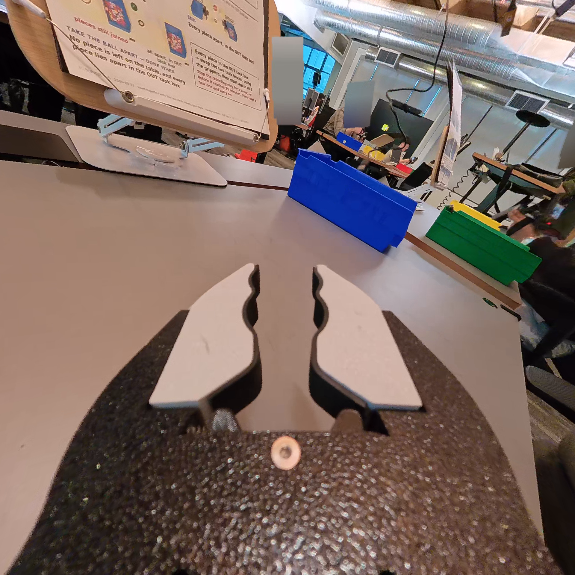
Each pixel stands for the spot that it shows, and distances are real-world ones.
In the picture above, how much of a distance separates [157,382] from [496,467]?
3.23 inches

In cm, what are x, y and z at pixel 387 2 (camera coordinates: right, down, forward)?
(189.9, -541.8, 458.7)

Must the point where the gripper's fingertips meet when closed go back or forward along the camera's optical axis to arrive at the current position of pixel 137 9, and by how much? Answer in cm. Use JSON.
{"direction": "forward", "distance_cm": 11.8}

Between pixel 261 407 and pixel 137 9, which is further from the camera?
pixel 137 9

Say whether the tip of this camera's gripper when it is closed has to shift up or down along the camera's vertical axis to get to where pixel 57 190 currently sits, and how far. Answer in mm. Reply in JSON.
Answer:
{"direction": "up", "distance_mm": 96}

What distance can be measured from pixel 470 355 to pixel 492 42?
626.9 centimetres

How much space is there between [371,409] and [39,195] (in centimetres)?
35.8

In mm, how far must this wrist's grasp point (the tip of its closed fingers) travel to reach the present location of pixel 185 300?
122

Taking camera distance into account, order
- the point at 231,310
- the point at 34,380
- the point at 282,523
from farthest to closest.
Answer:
the point at 34,380 > the point at 231,310 > the point at 282,523

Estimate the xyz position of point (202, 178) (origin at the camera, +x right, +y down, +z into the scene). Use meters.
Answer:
(-0.157, -0.200, 0.445)

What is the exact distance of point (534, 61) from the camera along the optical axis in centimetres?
374.5

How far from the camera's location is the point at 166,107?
29.1cm

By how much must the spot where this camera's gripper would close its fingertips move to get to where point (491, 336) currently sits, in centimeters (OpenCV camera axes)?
(35.8, 9.6, 28.0)

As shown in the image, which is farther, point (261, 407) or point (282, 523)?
point (261, 407)

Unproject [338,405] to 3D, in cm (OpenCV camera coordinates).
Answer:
(1.5, 3.4, 7.0)

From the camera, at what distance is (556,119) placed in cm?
453.4

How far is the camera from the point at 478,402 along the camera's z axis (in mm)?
273

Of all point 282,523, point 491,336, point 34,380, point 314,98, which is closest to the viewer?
point 282,523

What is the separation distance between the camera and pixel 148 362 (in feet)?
0.236

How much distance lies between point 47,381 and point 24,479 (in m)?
0.048

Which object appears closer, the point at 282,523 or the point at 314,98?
the point at 282,523

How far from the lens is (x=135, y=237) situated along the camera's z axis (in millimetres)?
257

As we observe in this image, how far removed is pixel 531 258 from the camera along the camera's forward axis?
0.643m

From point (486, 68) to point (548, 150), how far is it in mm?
2063

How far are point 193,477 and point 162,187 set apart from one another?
1.355 feet

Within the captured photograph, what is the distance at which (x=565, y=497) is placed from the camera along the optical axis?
0.218m

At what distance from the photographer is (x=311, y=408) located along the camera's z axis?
0.612 feet
